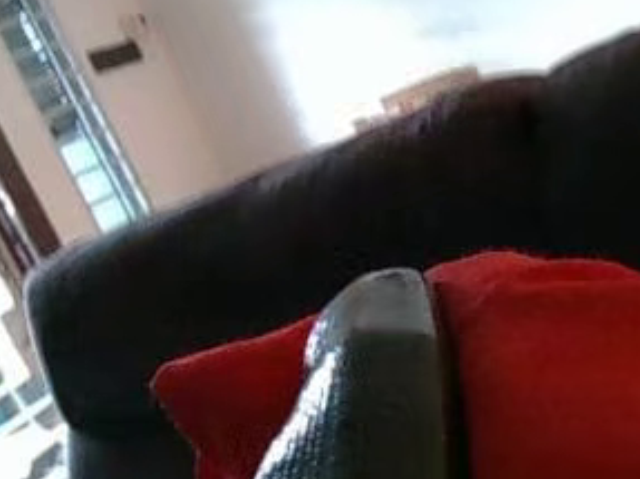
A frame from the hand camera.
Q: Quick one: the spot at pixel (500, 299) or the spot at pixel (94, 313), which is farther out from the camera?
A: the spot at pixel (94, 313)
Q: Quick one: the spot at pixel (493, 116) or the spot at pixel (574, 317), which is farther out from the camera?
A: the spot at pixel (493, 116)
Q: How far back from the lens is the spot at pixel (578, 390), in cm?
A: approx. 6.5 cm
